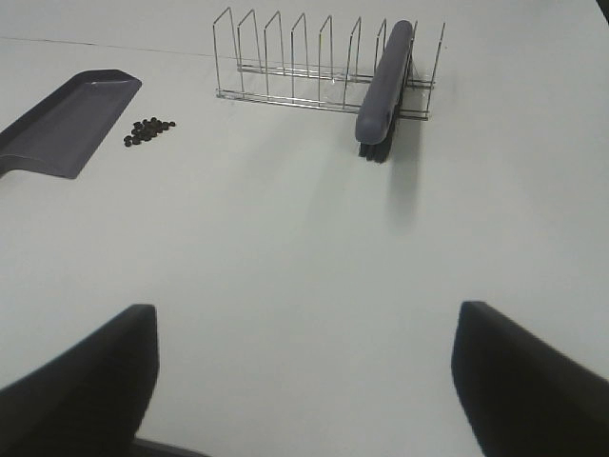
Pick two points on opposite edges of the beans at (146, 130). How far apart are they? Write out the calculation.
Physical size ~ 6.0 cm
Edges: (124, 138), (169, 122)
Apparent size = sqrt((169 - 124)**2 + (138 - 122)**2) = 48 px
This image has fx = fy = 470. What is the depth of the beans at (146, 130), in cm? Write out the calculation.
Distance = focal length * physical size / apparent size = 470 * 6.0 / 48 = 58.8 cm
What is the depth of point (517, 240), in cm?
48.2
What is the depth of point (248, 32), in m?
0.807
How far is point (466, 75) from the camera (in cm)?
71.3
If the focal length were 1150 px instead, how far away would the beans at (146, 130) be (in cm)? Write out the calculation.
Distance = focal length * physical size / apparent size = 1150 * 6.0 / 48 = 143.8 cm
